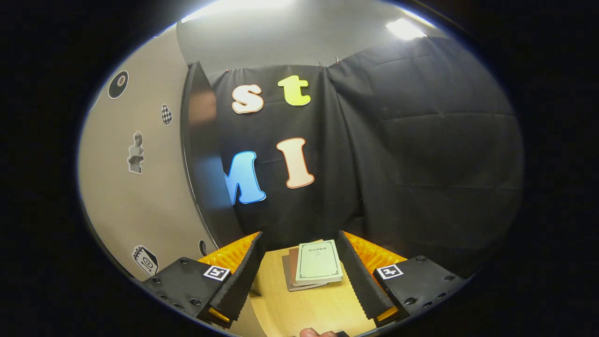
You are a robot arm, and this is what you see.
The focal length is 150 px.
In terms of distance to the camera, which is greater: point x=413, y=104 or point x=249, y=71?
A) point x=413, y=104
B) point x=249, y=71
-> B)
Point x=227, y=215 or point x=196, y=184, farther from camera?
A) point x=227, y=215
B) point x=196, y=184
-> A)
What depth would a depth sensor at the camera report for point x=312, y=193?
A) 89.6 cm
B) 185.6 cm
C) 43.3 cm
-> A)
